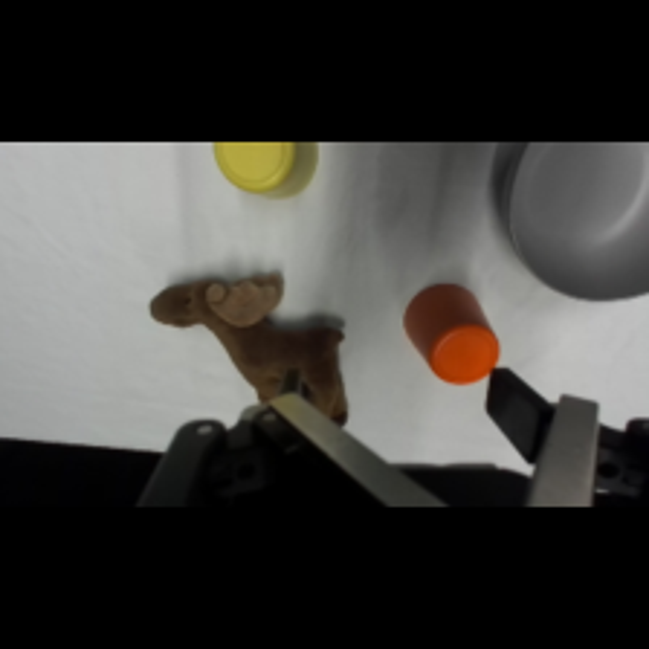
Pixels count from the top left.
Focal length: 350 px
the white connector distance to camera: no white connector in view
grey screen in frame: 0
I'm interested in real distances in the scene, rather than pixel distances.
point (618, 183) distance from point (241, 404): 43.3 centimetres
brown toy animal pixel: (262, 337)
